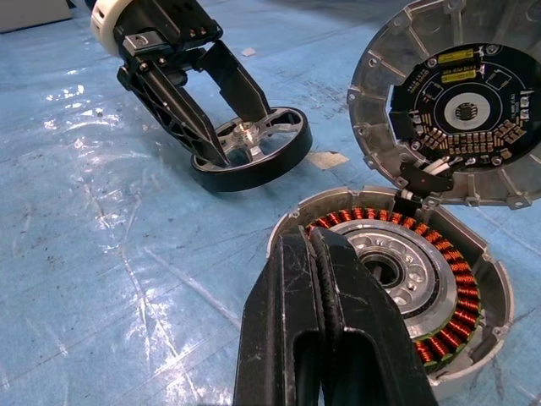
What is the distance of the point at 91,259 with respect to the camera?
186 millimetres

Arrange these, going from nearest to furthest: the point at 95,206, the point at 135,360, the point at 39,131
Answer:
the point at 135,360 < the point at 95,206 < the point at 39,131

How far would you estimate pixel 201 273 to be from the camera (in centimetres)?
17.6

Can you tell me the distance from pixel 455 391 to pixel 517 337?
0.042 metres

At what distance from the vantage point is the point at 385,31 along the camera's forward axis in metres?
0.119

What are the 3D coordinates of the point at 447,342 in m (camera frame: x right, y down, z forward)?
(0.062, 0.047, 0.116)

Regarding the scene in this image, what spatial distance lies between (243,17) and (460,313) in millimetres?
572

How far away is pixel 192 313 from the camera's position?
6.27 inches

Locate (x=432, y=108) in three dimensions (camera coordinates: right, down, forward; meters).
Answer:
(0.065, -0.039, 0.132)

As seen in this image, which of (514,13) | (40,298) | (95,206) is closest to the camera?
(514,13)

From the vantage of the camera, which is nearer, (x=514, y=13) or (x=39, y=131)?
(x=514, y=13)

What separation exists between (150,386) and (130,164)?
16.3 cm

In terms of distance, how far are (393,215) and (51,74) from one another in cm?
43.1

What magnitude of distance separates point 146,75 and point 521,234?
22.6cm

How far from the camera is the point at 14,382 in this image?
0.459 feet

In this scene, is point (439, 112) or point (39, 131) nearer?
point (439, 112)

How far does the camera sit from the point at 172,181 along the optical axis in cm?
23.2

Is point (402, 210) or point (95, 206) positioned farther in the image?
point (95, 206)

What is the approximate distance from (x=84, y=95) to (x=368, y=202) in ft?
1.055

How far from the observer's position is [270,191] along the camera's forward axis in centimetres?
22.0

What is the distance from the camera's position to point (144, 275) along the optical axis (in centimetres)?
17.6

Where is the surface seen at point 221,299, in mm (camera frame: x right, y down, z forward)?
(-22, 46, 165)

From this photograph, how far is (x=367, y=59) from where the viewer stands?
127 millimetres
